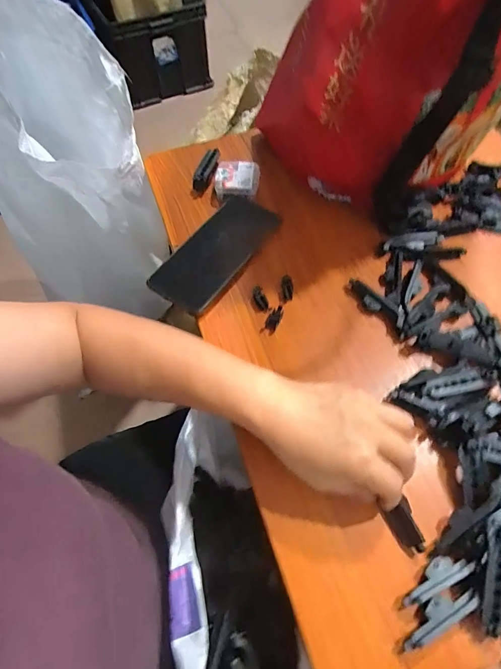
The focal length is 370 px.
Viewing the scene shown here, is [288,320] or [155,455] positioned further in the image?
[155,455]

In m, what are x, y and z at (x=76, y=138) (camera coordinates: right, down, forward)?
(-0.297, -0.334, 0.635)

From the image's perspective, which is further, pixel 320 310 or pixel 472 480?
pixel 320 310

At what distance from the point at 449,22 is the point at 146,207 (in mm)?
433

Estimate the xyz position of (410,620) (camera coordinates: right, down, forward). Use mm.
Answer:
(116, 207, 269)

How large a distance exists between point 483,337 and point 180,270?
328 mm

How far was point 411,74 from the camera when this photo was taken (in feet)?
1.052

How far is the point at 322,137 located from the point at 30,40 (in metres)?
0.474

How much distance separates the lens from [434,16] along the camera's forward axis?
267 mm

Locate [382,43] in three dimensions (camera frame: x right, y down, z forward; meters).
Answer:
(0.108, -0.238, 0.304)

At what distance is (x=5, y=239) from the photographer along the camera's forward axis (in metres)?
1.335

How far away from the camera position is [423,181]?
446 millimetres

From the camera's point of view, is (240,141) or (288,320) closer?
(288,320)

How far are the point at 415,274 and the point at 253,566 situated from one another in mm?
355

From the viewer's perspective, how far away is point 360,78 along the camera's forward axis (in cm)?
33.2

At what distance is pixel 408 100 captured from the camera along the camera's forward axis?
347 mm

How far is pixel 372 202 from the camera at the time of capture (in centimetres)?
46.7

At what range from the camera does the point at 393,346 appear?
1.241 feet

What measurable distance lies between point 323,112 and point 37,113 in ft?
1.677

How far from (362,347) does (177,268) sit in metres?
0.225

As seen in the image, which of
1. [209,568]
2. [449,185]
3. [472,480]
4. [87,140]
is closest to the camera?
[472,480]

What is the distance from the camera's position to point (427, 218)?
0.453 meters

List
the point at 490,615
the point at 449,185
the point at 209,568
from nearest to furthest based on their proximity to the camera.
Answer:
1. the point at 490,615
2. the point at 209,568
3. the point at 449,185
